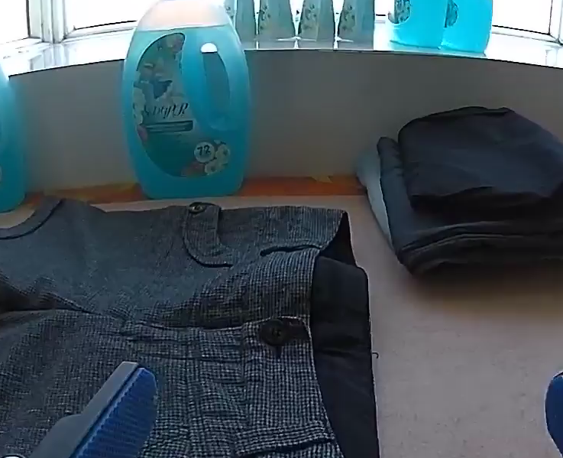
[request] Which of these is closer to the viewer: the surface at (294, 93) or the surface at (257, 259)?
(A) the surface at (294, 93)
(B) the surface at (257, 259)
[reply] B
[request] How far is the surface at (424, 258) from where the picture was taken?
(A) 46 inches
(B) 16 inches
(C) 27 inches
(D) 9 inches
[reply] B
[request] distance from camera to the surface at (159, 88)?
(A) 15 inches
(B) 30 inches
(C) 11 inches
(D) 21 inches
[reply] D
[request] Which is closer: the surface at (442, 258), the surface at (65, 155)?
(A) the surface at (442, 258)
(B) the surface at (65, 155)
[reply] A
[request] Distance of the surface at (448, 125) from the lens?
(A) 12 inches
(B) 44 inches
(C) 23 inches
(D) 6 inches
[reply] C
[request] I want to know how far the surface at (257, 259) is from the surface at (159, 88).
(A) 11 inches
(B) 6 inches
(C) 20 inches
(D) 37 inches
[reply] A
